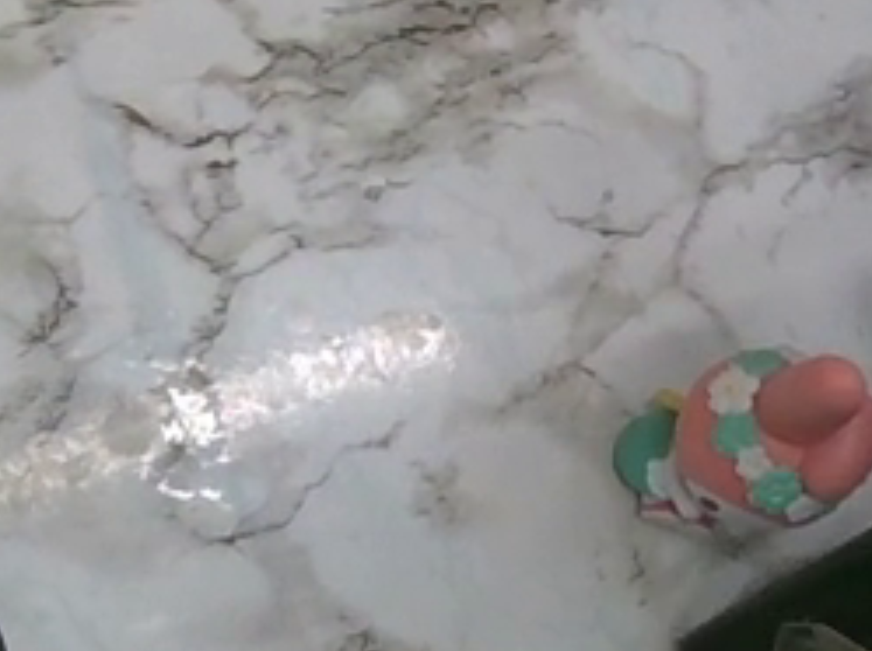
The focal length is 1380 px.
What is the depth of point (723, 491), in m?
0.306
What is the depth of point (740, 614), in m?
0.320
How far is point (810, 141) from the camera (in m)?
0.392
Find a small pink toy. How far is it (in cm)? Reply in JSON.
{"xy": [775, 435], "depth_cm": 29.7}
